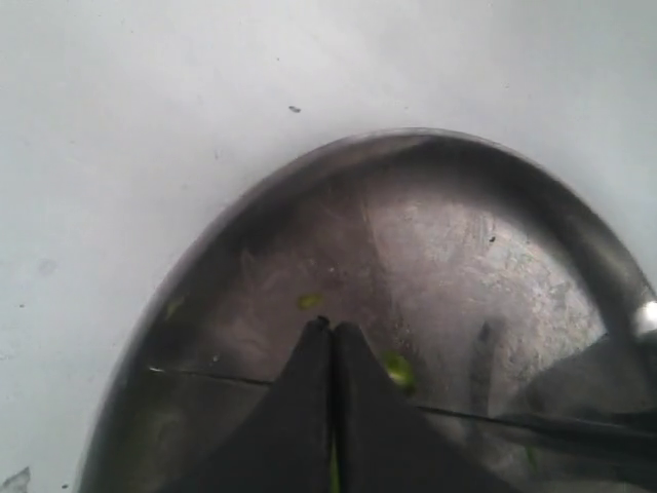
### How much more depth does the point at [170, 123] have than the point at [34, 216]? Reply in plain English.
24 millimeters more distance.

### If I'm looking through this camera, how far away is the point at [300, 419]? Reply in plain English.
It's 76 millimeters away.

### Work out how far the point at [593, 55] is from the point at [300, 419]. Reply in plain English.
Roughly 291 millimeters in a straight line.

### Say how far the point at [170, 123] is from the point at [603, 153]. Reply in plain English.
They're about 220 millimeters apart.

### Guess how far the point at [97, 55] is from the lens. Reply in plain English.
162 millimeters.

